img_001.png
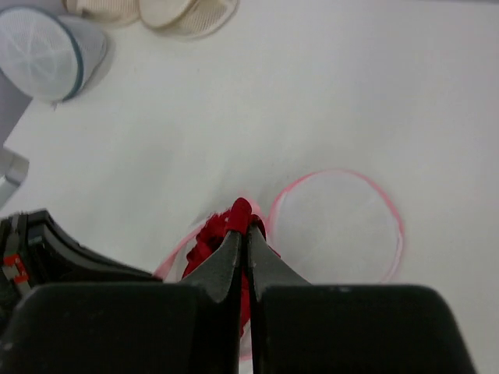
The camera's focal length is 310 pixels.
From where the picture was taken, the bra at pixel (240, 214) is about 14.5 centimetres away.
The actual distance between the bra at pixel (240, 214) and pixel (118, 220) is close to 37.2 centimetres.
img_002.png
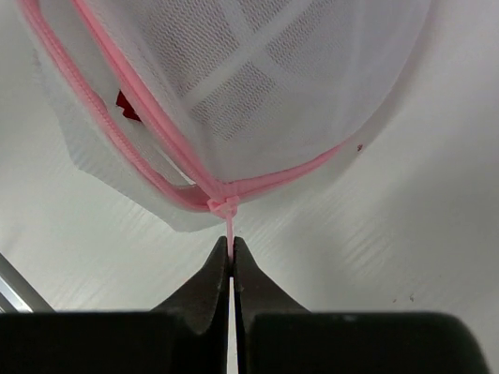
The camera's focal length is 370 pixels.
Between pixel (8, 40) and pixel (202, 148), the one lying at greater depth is pixel (8, 40).
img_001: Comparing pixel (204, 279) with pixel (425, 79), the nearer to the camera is pixel (204, 279).
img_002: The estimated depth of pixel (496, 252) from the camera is 18.4 centimetres.
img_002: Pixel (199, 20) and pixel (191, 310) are 7.7 centimetres apart.
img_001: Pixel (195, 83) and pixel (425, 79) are 35.7 centimetres apart.
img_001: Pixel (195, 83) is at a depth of 52.1 centimetres.
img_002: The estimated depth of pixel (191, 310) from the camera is 7.9 centimetres.
